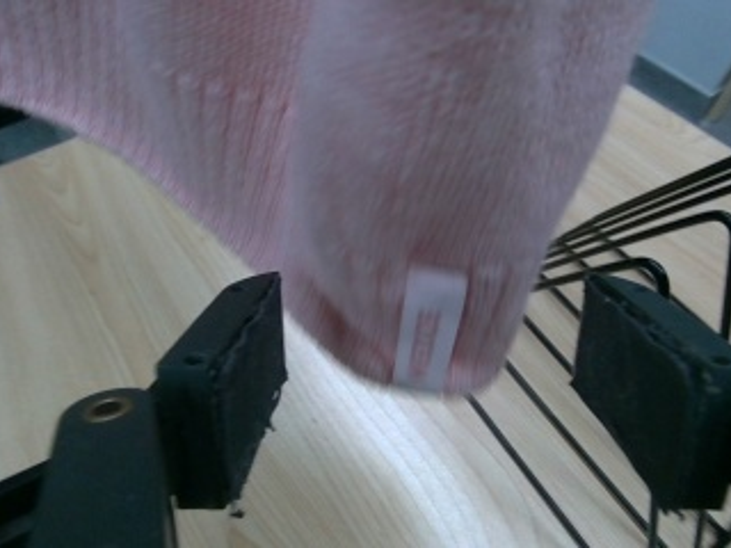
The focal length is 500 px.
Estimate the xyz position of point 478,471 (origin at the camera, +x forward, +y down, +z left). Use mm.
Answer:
(267, 108, -62)

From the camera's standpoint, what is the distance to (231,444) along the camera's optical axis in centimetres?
7.0

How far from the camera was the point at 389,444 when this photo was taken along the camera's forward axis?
10.93 inches

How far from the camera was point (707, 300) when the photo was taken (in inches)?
12.60

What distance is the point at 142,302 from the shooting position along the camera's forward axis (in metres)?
0.338

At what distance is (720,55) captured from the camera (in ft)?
3.861

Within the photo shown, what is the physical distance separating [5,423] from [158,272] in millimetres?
122

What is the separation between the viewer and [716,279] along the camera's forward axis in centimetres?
32.9

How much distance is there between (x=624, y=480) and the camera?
26.0cm

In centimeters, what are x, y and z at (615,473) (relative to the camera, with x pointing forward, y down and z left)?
(26.3, 10.9, -13.6)

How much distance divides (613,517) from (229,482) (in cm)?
25.3

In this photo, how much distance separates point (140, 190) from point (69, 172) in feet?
0.218

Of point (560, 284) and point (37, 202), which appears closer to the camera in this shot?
point (560, 284)

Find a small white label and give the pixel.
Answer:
[430,327]

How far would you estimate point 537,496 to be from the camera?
0.258 meters

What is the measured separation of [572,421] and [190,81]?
263 millimetres

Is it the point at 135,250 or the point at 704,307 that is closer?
the point at 704,307

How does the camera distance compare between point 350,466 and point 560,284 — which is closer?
point 350,466
